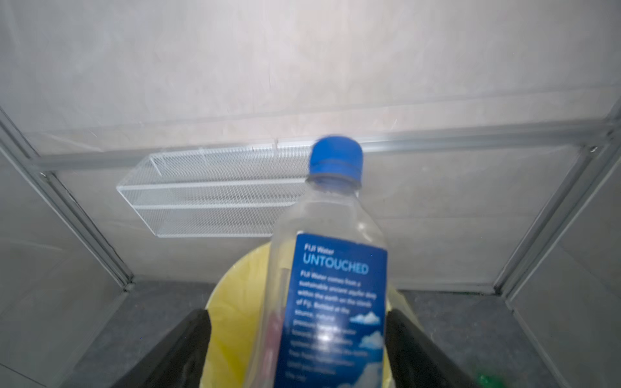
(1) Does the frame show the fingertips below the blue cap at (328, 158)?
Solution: yes
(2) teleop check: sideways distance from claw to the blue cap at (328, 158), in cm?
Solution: 2 to the right
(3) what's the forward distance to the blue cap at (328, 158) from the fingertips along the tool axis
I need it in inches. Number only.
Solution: 2
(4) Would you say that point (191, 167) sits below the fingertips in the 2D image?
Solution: no
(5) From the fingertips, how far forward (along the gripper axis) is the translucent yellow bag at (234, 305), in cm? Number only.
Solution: 20
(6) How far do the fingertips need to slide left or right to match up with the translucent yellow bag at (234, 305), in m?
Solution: 0.11 to the left
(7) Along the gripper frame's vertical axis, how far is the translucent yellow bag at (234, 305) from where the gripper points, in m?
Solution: 0.25 down
